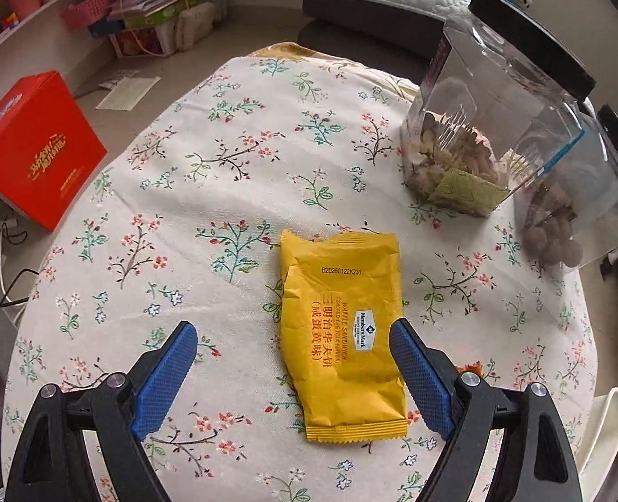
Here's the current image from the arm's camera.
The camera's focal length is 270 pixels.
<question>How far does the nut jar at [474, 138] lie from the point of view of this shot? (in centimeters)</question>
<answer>13.6 cm</answer>
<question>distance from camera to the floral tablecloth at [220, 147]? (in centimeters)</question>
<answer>20.5 cm</answer>
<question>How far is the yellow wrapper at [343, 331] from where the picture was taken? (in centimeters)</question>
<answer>15.1 cm</answer>
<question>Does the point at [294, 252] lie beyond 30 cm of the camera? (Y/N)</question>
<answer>N</answer>
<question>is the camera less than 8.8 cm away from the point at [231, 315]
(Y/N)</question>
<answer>N</answer>
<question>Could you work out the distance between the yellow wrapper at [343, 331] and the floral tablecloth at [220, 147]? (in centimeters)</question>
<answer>17.1 cm</answer>
